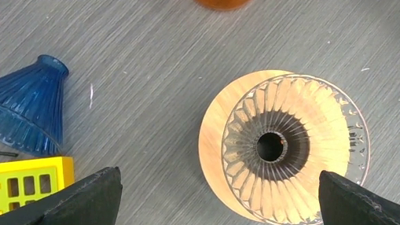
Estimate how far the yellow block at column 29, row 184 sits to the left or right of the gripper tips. About 175 millimeters left, I think.
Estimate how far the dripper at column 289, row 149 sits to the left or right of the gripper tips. About 55 millimeters right, I think.
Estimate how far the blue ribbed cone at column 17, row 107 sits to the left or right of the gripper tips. About 164 millimeters left, I think.
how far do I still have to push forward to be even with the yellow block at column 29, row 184 Approx. 81 millimeters.
